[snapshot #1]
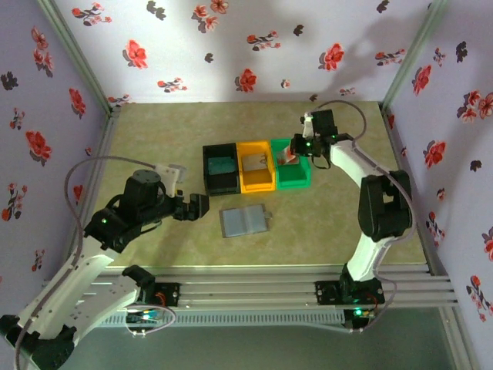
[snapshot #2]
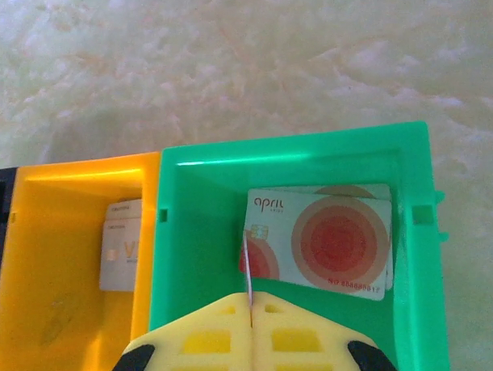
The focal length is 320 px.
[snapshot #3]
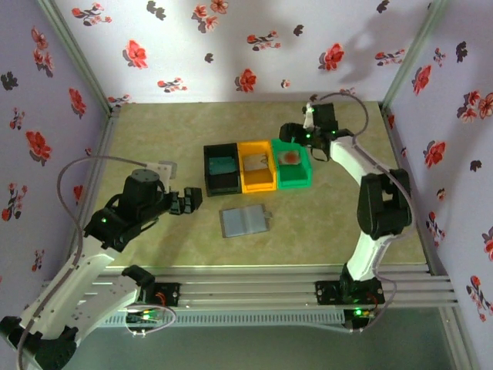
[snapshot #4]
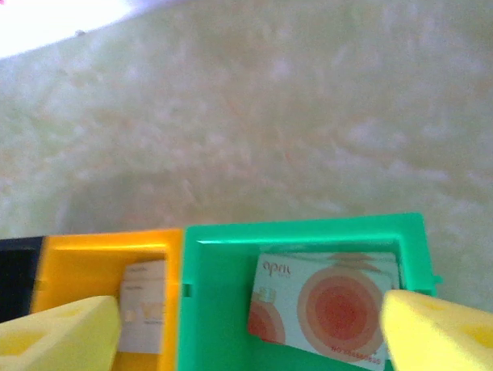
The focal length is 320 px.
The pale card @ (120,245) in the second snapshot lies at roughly 24.4 centimetres from the camera.
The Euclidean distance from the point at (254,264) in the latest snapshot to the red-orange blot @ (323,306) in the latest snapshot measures 5.6 centimetres.
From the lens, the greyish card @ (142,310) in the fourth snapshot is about 25.2 centimetres away.
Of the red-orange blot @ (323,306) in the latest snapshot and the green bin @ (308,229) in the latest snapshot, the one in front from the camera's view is the green bin.
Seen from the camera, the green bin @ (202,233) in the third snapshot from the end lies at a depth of 17.2 centimetres.
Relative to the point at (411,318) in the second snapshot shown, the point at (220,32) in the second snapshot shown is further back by 15.3 centimetres.
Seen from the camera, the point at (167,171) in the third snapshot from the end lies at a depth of 15.8 centimetres.
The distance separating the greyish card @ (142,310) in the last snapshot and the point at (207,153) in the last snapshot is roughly 14.3 centimetres.
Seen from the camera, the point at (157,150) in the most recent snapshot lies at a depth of 31.1 centimetres.
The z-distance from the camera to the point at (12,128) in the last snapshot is 43.9 centimetres.
